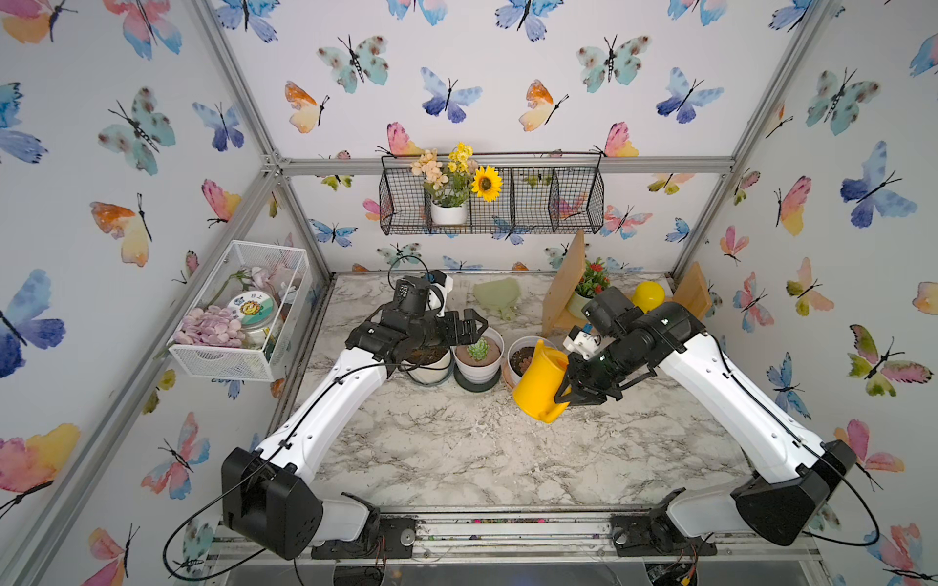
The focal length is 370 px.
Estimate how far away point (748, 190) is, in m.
0.939
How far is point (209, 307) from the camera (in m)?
0.625
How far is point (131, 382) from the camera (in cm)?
54.2
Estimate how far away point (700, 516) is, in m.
0.576
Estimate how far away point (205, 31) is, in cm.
71.7
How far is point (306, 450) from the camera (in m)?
0.425
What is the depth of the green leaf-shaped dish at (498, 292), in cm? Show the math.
Edge pixels: (477, 282), (519, 303)
Physical span: about 15.2 cm
Span in the image = sqrt((519 - 477)^2 + (303 - 282)^2) = 47 px
Distance from the camera = focal length * physical span / span in the image = 370 * 15.2 / 47 = 119.7 cm
